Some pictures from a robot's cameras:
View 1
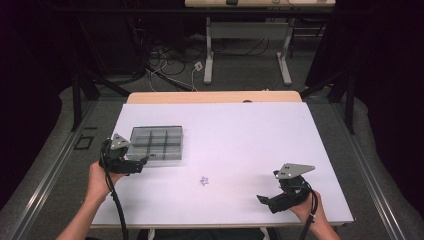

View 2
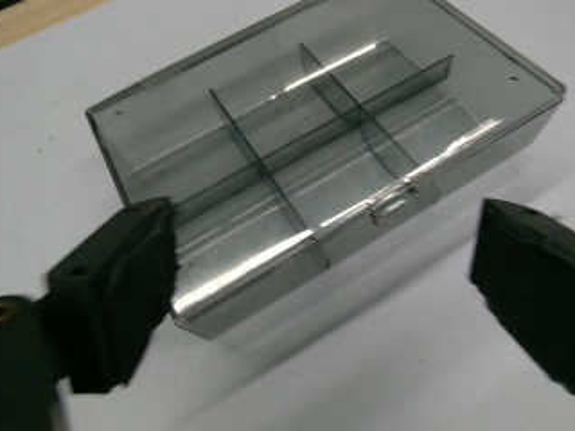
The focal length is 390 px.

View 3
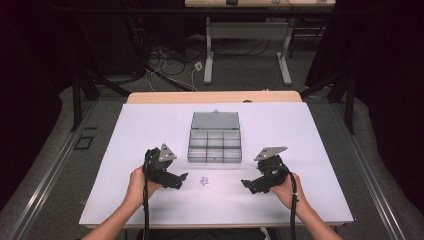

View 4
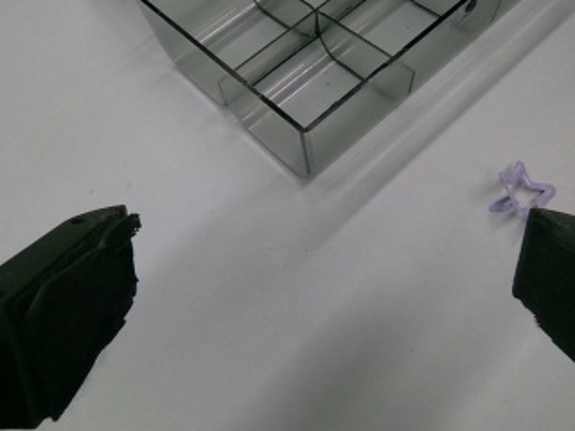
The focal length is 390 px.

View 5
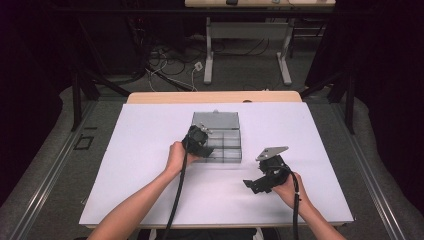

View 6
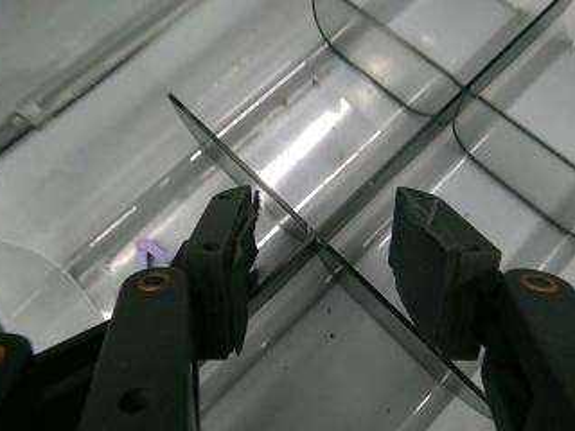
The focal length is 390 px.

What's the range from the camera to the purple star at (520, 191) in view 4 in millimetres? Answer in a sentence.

The distance between the lens and the purple star at (520, 191) in view 4 is 162 mm.

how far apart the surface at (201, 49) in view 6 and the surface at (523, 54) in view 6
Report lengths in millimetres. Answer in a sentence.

In the real scene, the surface at (201, 49) in view 6 and the surface at (523, 54) in view 6 are separated by 118 mm, point to point.

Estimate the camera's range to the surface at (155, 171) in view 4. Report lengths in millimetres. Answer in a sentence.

The distance between the lens and the surface at (155, 171) in view 4 is 195 mm.

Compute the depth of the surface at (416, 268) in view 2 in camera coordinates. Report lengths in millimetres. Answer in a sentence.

Relative to the camera, the surface at (416, 268) in view 2 sits at a depth of 184 mm.

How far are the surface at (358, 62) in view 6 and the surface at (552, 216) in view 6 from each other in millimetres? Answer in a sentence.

The 3D distance between the surface at (358, 62) in view 6 and the surface at (552, 216) in view 6 comes to 83 mm.

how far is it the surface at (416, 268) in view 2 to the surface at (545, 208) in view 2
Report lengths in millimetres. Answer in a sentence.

As the crow flies, the surface at (416, 268) in view 2 to the surface at (545, 208) in view 2 is 71 mm.

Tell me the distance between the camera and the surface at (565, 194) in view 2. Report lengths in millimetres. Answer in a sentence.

The distance between the lens and the surface at (565, 194) in view 2 is 189 mm.

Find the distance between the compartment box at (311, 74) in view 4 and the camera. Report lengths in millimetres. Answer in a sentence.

The compartment box at (311, 74) in view 4 is at a depth of 204 mm.

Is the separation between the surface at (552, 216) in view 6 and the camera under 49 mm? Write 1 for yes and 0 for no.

0

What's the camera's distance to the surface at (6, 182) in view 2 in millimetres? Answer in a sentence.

The surface at (6, 182) in view 2 lies at roughly 245 mm from the camera.

